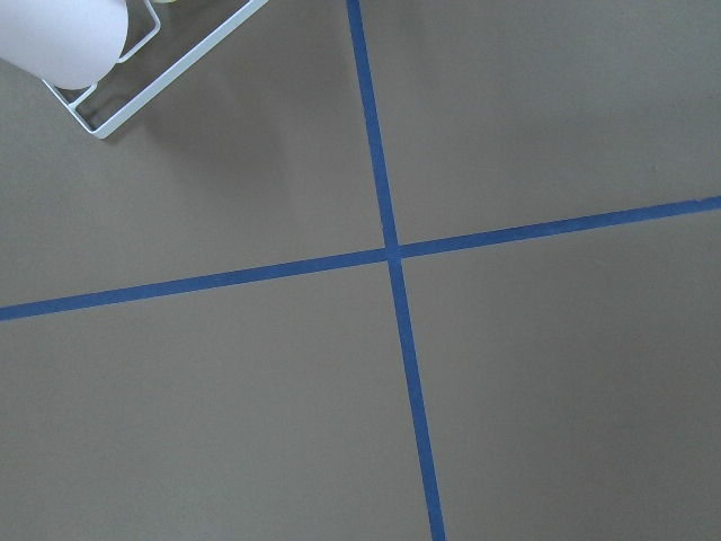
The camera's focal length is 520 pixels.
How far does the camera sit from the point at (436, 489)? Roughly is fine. 15 in
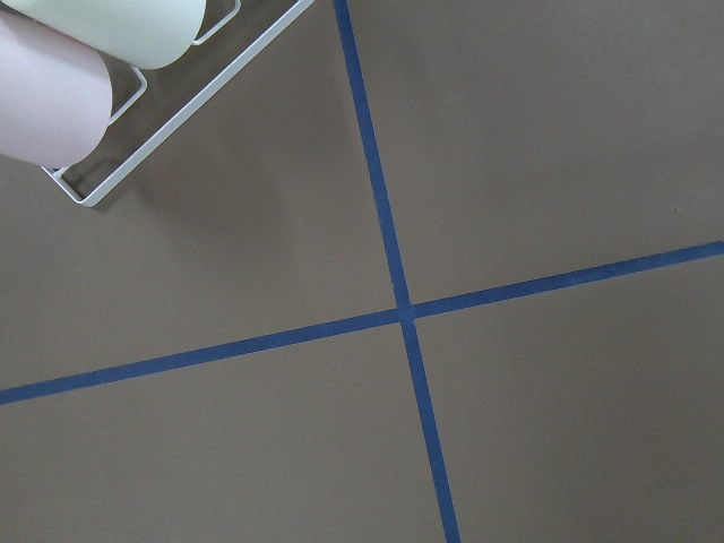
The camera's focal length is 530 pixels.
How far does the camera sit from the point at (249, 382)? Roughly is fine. 14 in
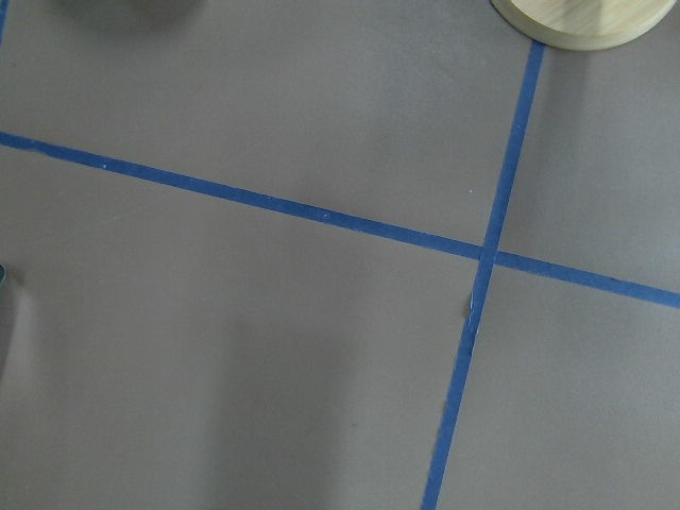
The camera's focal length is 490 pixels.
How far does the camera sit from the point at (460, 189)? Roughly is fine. 14 in
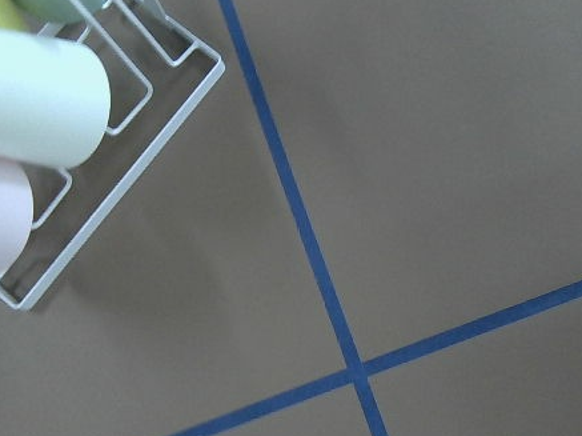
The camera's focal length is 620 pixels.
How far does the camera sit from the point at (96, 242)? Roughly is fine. 17 in
